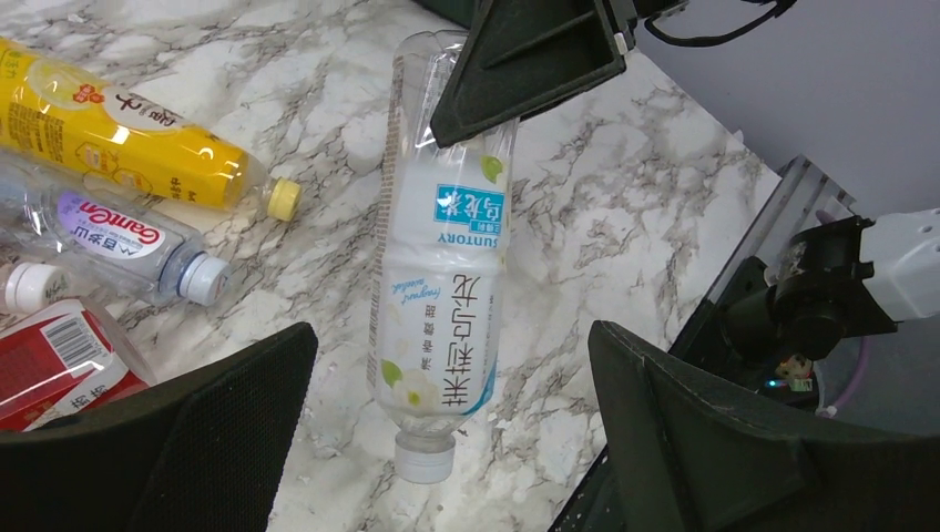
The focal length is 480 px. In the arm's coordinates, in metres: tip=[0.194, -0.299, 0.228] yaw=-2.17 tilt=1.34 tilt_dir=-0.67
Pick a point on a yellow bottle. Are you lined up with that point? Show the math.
Yellow bottle: pixel (77, 121)
Spot straight below the gripper: (410, 382)
Gap right in the picture ≈ -0.207 m
Gap up in the picture ≈ 0.171 m
Picture right, in the arm's axes = (cos(yaw), sin(yaw)) = (cos(-2.17), sin(-2.17)) = (-0.564, -0.826)
Picture up, in the arm's axes = (-sin(yaw), cos(yaw)) = (0.826, -0.564)
Move = gap right × picture right + gap up × picture up = -0.207 × (-0.564, -0.826) + 0.171 × (0.826, -0.564) = (0.258, 0.075) m
New position = tip + move = (0.194, -0.299) + (0.258, 0.075) = (0.452, -0.224) m
Distance to move = √(0.258² + 0.075²) = 0.269 m
Lined up (within 0.02 m)? 0.269 ≥ 0.02, so no
